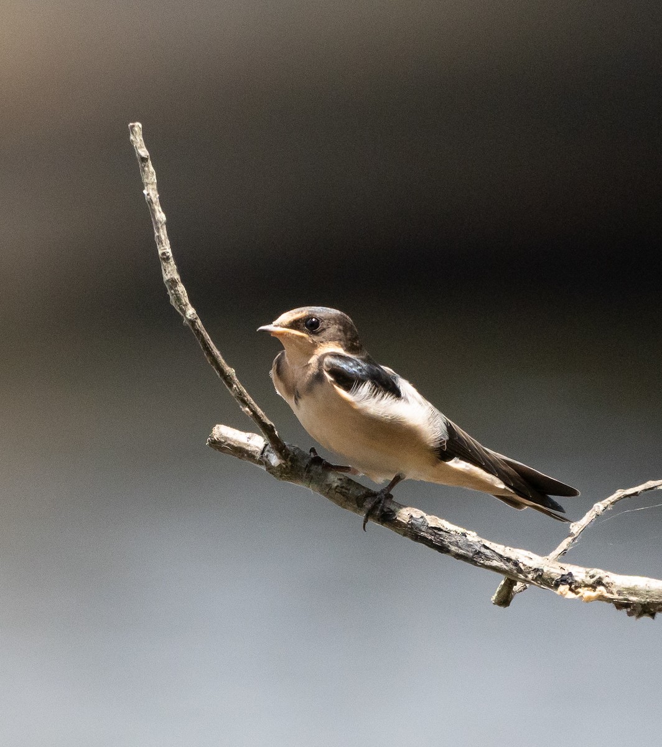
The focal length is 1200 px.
how far away is the bird from the camera in this shot
Answer:
45.2 cm
Determine whether the bird is wider than 6.9 cm. True or false?
Answer:
False
How far from the bird @ (387,418) is the thin twig @ (185,304)?
Answer:
8.9 cm
What's the real length of the bird, longest dimension?
Answer:
13.8 cm
From end to end, how long is the thin twig @ (185,304)?
Answer:
12.9 cm
